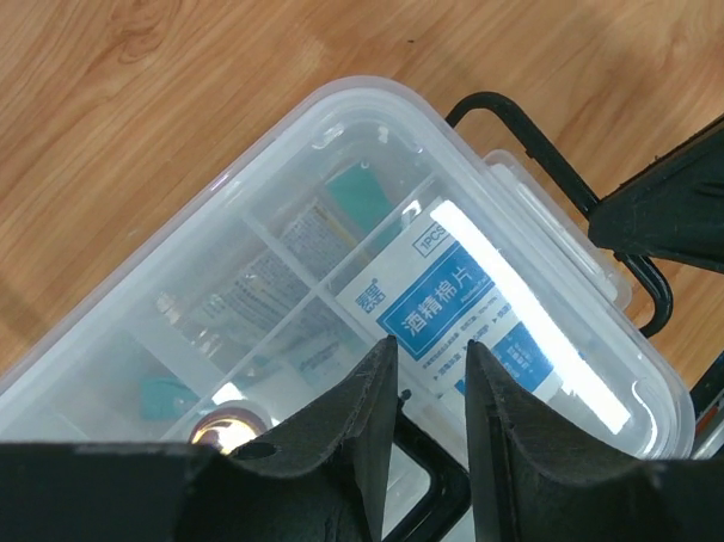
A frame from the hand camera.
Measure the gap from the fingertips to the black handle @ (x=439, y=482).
Around 43 mm, I'd say.

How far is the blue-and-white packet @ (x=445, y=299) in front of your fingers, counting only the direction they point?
Around 25 mm to go.

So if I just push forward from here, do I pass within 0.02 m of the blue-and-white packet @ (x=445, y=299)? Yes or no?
yes

